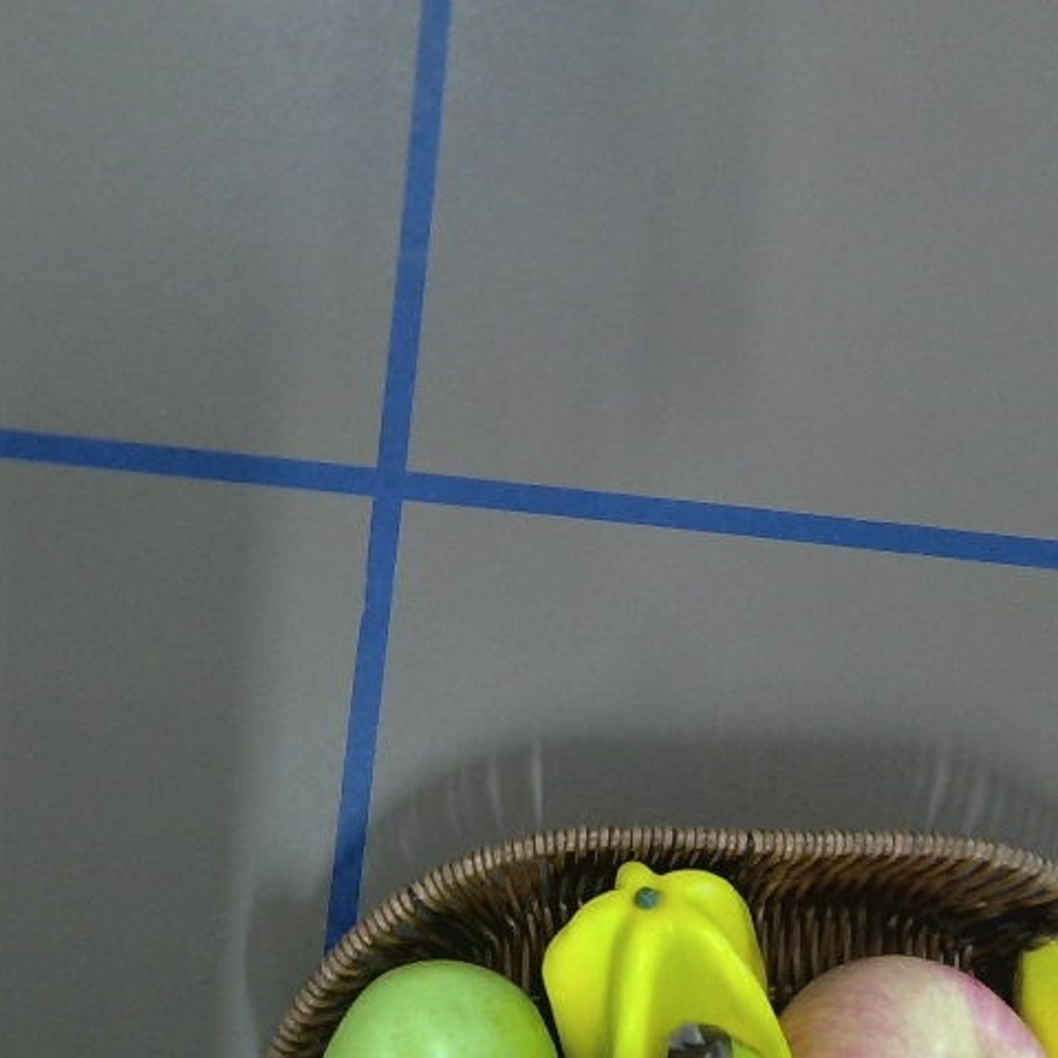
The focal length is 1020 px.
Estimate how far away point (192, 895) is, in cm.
34.2
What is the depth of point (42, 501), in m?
0.340
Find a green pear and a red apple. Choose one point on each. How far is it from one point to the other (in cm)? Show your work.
Green pear: pixel (437, 1008), depth ≈ 29.1 cm
Red apple: pixel (882, 1003), depth ≈ 28.5 cm
Gap in the image plane ≈ 12.5 cm
Depth gap = 29.1 - 28.5 = 0.6 cm
Distance = sqrt(gap in the image plane^2 + depth gap^2) = sqrt(12.5^2 + 0.6^2) = 12.5 cm
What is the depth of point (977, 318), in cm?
34.7
